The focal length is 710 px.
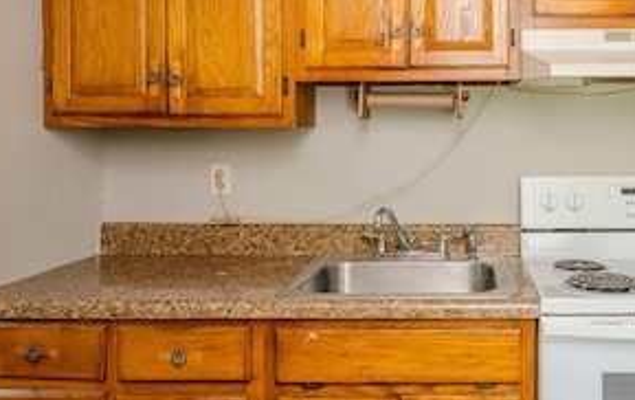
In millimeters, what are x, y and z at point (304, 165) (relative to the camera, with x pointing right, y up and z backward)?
(-31, 112, -2384)

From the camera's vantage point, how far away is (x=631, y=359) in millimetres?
1524

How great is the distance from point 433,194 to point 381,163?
0.66 feet

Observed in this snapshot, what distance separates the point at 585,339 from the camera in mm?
1540

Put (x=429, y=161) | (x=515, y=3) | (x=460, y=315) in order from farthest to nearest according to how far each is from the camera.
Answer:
(x=429, y=161), (x=515, y=3), (x=460, y=315)

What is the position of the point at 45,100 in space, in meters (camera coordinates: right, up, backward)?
(-0.74, 0.28, -2.19)

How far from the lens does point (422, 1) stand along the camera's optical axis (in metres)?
1.94

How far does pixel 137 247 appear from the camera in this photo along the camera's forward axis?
2487 mm

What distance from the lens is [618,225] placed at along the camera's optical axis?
6.96 feet

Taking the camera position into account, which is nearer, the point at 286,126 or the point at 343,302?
the point at 343,302

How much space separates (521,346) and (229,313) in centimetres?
68

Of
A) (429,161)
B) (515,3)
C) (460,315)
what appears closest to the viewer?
(460,315)

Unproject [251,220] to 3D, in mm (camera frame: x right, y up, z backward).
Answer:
(-199, -67, -2415)

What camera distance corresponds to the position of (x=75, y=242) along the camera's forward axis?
2.36 metres

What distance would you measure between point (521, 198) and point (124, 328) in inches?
47.1

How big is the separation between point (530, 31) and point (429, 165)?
608 mm

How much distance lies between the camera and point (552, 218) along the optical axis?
7.12 ft

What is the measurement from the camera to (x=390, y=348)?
1.65 meters

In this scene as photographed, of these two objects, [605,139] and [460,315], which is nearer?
[460,315]

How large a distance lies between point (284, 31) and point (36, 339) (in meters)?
0.99

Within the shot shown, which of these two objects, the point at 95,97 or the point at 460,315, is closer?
the point at 460,315

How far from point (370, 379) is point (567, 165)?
3.37 ft

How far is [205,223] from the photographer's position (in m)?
2.44
